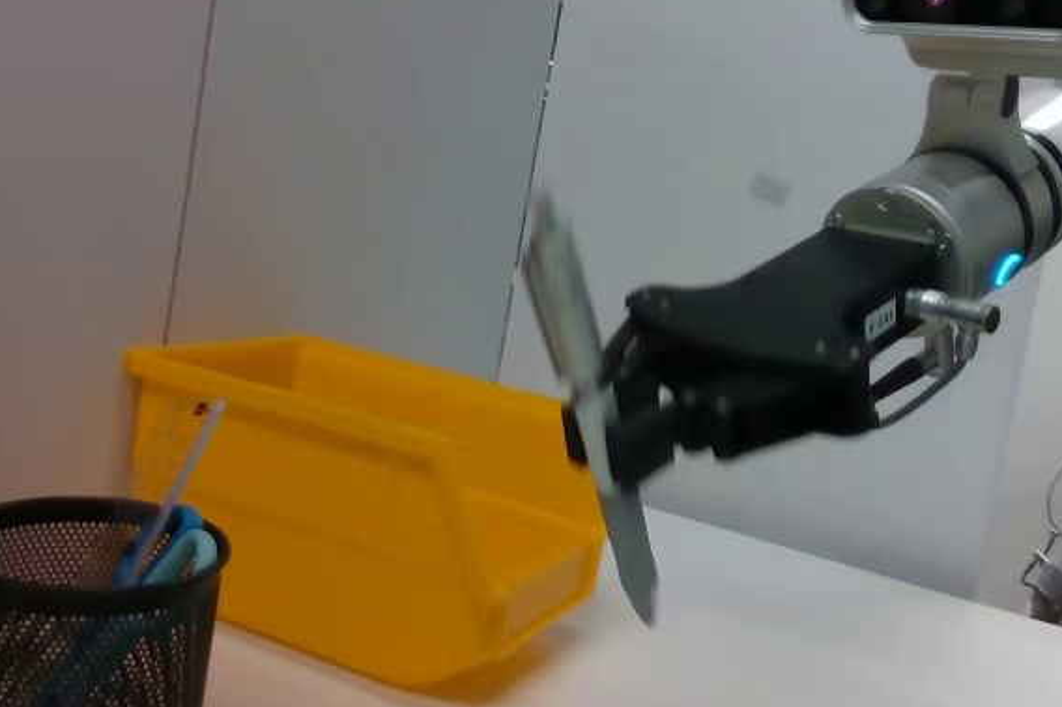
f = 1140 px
Q: How wide is the yellow bin, so I know how far to open the claw? Round it. Tell me briefly.
A: Close to 9 in.
Q: Please compute the straight-line distance between the pen holder near <90, 651> and the yellow bin near <401, 505>. Round it. Tell me briefly.
A: My estimate is 7 in.
